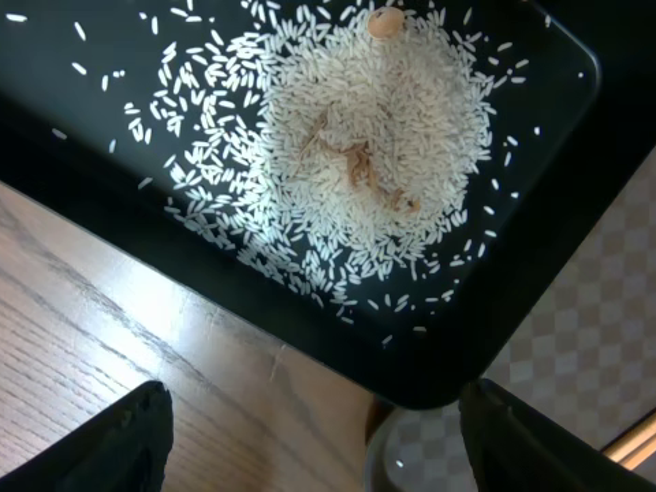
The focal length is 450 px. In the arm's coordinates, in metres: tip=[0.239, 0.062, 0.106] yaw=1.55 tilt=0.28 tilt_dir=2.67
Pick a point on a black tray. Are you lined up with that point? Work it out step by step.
Black tray: pixel (640, 36)
Where the gripper would land: (281, 268)
Offset right in the image ≈ 0.144 m
Offset up in the image ≈ 0.100 m
Image right, in the arm's axes = (cos(yaw), sin(yaw)) = (cos(1.55), sin(1.55)) = (0.021, 1.000)
Image up, in the arm's axes = (-sin(yaw), cos(yaw)) = (-1.000, 0.021)
Move = offset right × image right + offset up × image up = 0.144 × (0.021, 1.000) + 0.100 × (-1.000, 0.021) = (-0.097, 0.146) m
Target = tip + move = (0.239, 0.062) + (-0.097, 0.146) = (0.142, 0.208) m
Distance to move = √((-0.097)² + 0.146²) = 0.175 m
Lined up (within 0.02 m)? 0.175 ≥ 0.02, so no
